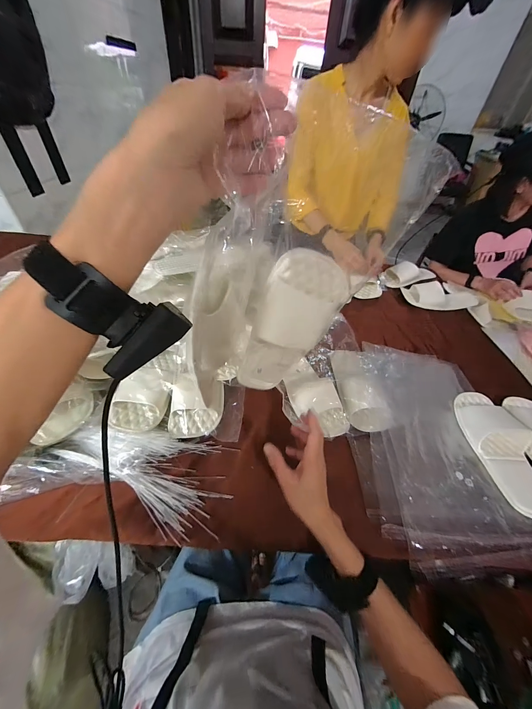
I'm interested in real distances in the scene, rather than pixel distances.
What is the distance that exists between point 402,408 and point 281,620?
1.483ft

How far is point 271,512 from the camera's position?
0.46 meters

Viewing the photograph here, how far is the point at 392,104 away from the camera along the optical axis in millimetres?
836

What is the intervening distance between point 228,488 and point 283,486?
0.438 feet

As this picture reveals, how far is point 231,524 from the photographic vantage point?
435 millimetres

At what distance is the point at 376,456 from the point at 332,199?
0.91 meters

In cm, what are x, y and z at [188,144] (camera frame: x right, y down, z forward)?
(-4.7, -12.9, 16.2)

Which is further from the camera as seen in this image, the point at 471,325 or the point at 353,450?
the point at 471,325

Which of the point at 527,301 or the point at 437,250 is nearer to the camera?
the point at 527,301

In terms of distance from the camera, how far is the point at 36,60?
4.453ft

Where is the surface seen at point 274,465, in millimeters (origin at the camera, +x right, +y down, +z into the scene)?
(12, 160, 380)

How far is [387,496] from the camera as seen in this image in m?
0.42

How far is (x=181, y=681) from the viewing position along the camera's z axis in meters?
0.36

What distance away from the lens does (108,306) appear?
176 mm

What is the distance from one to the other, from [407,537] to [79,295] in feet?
1.65

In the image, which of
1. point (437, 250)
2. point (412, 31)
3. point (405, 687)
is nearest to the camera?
point (405, 687)

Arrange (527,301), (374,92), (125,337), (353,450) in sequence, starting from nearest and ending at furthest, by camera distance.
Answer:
1. (125,337)
2. (353,450)
3. (374,92)
4. (527,301)

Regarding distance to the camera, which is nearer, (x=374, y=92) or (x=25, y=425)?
(x=25, y=425)

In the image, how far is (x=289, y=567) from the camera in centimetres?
59.9

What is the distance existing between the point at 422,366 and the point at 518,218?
3.796 ft

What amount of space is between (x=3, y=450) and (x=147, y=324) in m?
0.12

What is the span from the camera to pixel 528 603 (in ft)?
2.05

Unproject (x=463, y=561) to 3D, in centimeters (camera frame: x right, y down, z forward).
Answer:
(29.3, 30.7, 39.1)
